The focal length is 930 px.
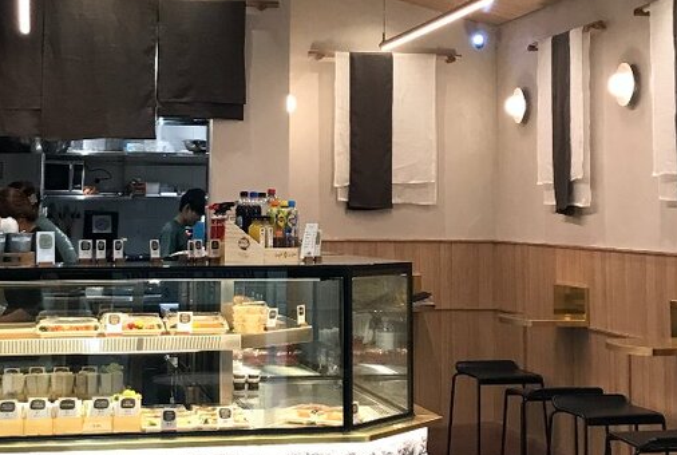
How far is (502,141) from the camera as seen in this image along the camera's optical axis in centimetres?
759

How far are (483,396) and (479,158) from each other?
75.6 inches

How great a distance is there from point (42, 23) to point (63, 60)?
0.98 ft

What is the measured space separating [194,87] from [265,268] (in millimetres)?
3027

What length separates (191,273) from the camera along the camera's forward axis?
3.67 m

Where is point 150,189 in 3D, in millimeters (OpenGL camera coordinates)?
(-1416, 287, -6928)

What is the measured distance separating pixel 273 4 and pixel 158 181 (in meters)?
1.58

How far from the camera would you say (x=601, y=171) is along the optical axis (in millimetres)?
6254

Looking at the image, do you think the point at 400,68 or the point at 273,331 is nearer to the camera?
the point at 273,331

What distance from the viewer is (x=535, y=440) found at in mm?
7061

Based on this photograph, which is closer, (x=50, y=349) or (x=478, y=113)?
(x=50, y=349)

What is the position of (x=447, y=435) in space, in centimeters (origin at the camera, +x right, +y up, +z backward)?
(85, -162, -730)

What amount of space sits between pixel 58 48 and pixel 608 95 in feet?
12.2

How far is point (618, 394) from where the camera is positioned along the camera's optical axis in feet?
19.4

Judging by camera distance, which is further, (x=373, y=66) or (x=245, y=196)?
(x=373, y=66)

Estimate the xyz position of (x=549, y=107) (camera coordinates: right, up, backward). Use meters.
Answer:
(1.52, 0.87, -6.75)

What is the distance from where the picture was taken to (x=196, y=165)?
270 inches

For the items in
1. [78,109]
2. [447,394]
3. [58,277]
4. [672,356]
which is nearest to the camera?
[58,277]

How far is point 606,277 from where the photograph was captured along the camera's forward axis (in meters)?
6.12

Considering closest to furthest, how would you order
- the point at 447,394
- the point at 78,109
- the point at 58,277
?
the point at 58,277 → the point at 78,109 → the point at 447,394

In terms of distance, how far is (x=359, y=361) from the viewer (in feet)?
12.6

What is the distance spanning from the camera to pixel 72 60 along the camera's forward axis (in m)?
6.29

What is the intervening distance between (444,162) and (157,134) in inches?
93.4
